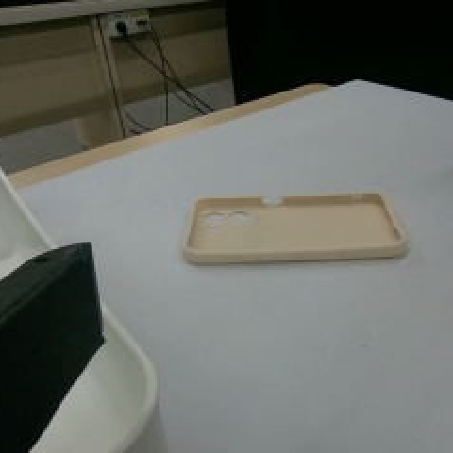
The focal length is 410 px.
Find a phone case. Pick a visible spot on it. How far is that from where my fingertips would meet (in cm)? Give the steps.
Where the fingertips would meet: at (299, 253), depth ≈ 11.4 cm
Phone case: at (295, 227), depth ≈ 34.7 cm
Forward = object depth - fingertip depth = 34.7 - 11.4 = 23.3 cm
Right of the fingertips ≈ 1.6 cm
Down from the fingertips ≈ -0.7 cm
Distance = sqrt(forward^2 + right^2 + down^2) = sqrt(23.3^2 + 1.6^2 + (-0.7)^2) = 23.4 cm
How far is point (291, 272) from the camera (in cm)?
29.8
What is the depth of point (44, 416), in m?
0.070
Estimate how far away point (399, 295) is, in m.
0.276
